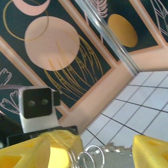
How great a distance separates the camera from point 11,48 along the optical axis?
2.319 feet

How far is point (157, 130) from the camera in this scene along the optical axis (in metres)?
0.465

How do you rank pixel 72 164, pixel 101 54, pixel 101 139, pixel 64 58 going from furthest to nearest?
pixel 101 54, pixel 64 58, pixel 101 139, pixel 72 164

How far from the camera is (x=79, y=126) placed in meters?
0.813

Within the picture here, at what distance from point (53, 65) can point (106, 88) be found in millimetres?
296

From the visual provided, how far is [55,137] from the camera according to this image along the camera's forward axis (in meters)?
0.187

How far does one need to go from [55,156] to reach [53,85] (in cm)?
62.9

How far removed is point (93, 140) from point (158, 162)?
621mm

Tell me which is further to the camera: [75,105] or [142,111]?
[75,105]

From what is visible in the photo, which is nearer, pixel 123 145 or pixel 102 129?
pixel 123 145

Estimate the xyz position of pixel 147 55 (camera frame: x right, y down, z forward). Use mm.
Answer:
(293, -130, 739)

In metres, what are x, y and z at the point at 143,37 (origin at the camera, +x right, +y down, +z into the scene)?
(0.252, -0.195, 0.679)

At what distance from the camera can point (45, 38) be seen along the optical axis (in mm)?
751

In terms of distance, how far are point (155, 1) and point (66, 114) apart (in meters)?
0.586

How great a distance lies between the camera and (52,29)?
0.758 m

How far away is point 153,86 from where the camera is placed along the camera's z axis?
653mm

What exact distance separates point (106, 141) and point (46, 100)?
42.5 centimetres

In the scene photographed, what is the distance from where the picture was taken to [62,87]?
781 millimetres

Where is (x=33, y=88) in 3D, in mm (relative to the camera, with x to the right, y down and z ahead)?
(-69, 7, 223)

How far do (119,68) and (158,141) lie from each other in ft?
2.684

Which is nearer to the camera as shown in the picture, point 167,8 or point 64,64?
point 167,8

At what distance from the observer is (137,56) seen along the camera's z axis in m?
0.809

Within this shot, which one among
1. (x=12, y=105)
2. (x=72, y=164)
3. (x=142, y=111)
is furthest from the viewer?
(x=12, y=105)
